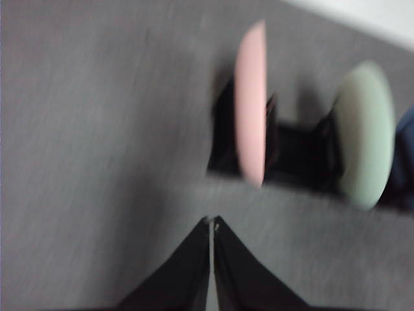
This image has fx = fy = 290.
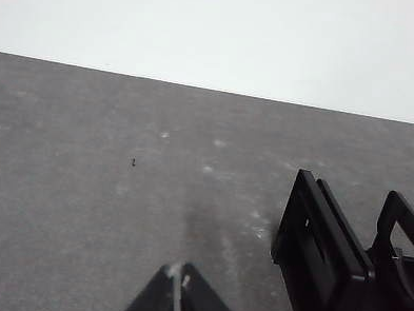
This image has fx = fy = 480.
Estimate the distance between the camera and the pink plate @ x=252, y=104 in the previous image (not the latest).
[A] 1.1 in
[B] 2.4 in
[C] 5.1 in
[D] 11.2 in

D

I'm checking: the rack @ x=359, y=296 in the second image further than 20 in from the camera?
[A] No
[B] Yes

A

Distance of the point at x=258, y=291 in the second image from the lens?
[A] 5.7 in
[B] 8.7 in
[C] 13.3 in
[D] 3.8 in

C

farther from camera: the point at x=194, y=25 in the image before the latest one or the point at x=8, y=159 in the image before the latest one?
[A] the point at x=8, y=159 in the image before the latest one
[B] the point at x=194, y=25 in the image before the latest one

B

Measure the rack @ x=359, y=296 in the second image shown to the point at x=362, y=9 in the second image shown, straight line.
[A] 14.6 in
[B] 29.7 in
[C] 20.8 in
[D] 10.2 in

C

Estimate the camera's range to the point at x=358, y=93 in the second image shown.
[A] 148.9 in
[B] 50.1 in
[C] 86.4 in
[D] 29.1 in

D

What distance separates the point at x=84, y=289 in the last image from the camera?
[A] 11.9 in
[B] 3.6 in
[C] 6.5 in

A

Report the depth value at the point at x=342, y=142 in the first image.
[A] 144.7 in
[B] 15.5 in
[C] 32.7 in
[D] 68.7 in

B

